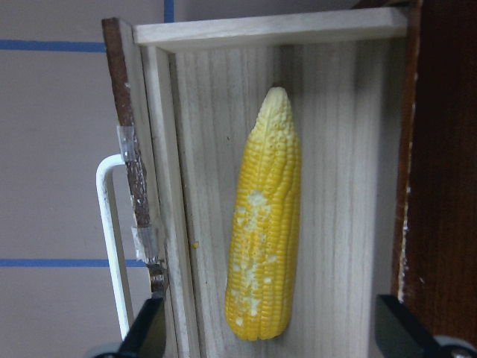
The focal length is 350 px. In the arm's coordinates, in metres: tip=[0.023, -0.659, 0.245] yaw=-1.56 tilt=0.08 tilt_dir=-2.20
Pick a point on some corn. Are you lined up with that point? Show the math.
Corn: pixel (265, 224)
Spot straight below the gripper: (252, 245)
Error right in the image ≈ 0.010 m
Error up in the image ≈ 0.016 m
Image right, in the arm's axes = (cos(yaw), sin(yaw)) = (cos(-1.56), sin(-1.56)) = (0.011, -1.000)
Image up, in the arm's axes = (-sin(yaw), cos(yaw)) = (1.000, 0.011)
Move = error right × image right + error up × image up = 0.010 × (0.011, -1.000) + 0.016 × (1.000, 0.011) = (0.016, -0.010) m
Target = tip + move = (0.023, -0.659) + (0.016, -0.010) = (0.039, -0.669) m
Length of the move = √(0.016² + (-0.010)²) = 0.019 m
Lined up (within 0.02 m)? 0.019 < 0.02, so yes
